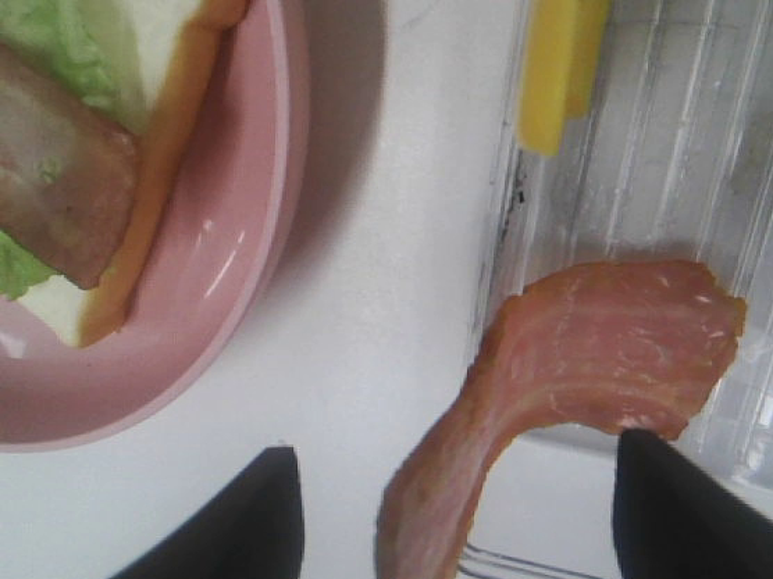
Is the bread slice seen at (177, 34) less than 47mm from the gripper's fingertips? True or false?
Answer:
False
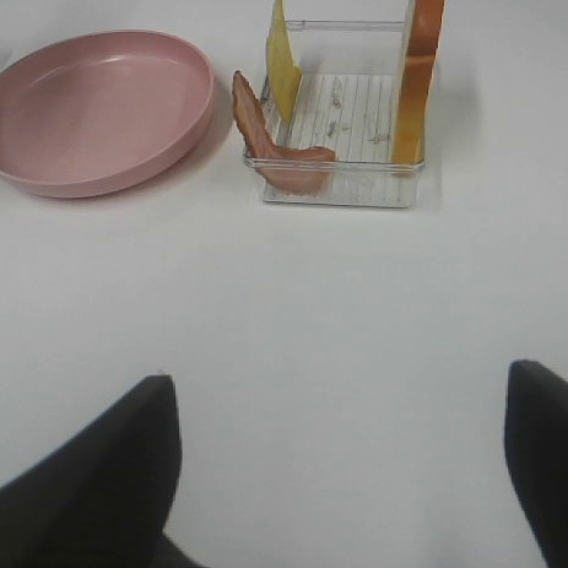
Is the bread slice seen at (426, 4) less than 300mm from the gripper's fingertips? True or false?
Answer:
False
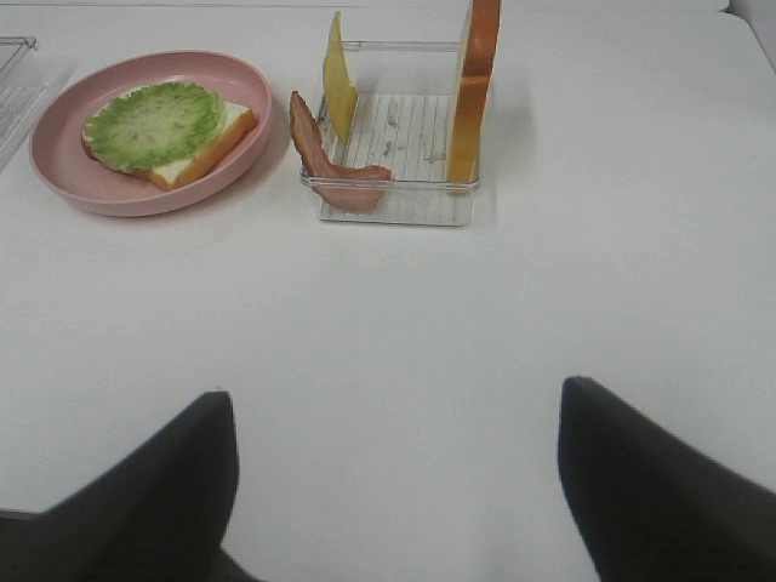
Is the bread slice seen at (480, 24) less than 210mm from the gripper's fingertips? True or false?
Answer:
False
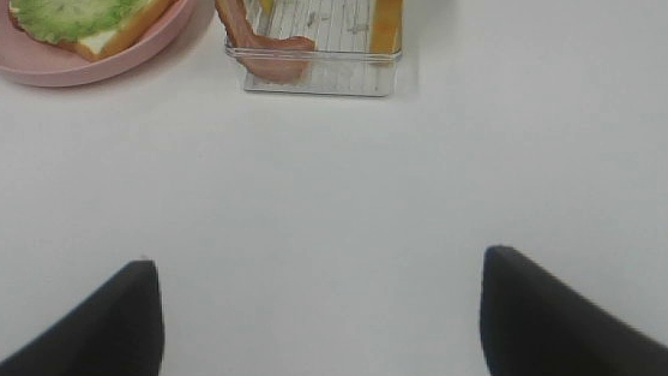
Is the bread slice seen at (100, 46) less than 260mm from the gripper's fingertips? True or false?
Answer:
False
